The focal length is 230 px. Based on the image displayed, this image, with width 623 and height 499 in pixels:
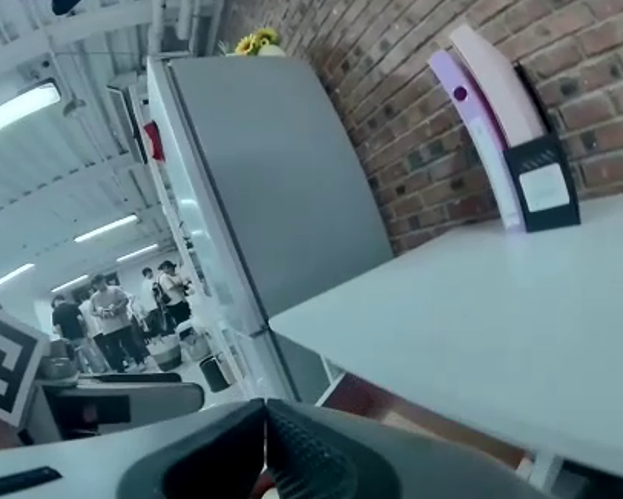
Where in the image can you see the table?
(570,303)

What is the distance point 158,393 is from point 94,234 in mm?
4792

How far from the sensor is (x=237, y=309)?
21.32 inches

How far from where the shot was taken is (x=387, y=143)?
771 millimetres

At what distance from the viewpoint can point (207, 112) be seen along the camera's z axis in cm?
55.5

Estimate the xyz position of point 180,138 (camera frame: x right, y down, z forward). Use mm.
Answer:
(-311, -287, 504)

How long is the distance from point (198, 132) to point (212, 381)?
6.507ft

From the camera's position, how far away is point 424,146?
67.2cm

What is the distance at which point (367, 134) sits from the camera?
32.30 inches

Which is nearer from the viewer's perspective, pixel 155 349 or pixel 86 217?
pixel 155 349

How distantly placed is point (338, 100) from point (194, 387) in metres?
1.012

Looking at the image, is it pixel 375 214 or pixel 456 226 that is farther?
pixel 375 214

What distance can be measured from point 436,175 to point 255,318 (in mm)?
651

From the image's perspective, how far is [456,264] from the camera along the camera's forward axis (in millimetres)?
334

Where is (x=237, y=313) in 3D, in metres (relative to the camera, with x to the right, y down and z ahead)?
(-0.188, 0.163, 0.555)

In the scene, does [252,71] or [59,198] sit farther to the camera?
[59,198]

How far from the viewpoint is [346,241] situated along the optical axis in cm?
70.9

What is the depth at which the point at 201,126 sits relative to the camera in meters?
0.539
